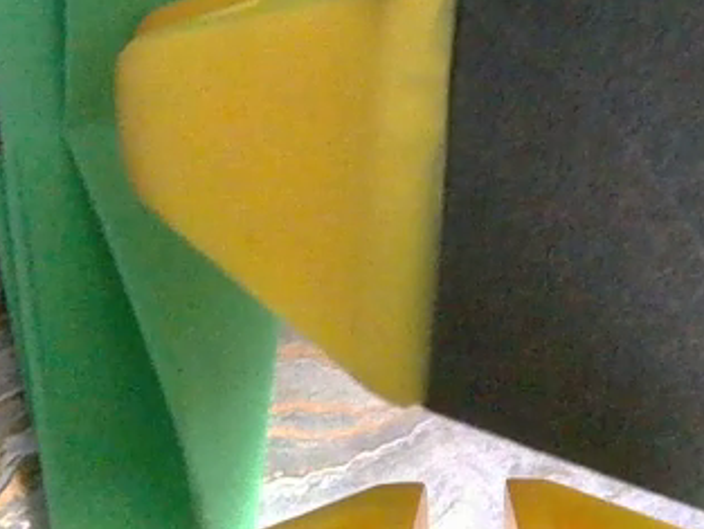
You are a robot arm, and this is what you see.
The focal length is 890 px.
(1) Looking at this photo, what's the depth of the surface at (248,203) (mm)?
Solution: 77 millimeters
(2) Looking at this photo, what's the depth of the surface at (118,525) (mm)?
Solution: 110 millimeters
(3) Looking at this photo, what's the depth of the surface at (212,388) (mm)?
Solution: 114 millimeters
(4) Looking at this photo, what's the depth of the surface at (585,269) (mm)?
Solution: 67 millimeters
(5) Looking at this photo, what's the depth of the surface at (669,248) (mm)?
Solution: 65 millimeters
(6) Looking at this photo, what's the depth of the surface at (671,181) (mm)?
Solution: 63 millimeters
